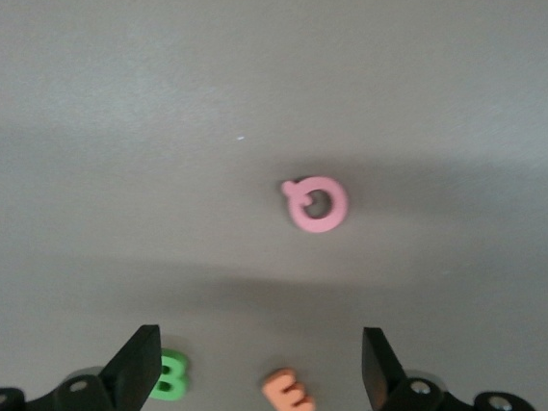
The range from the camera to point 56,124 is 0.22 m.
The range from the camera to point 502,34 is 0.20 m.
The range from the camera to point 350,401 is 0.24 m.
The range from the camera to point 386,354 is 0.13 m.
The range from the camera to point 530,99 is 0.21 m.
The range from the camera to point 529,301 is 0.22 m.
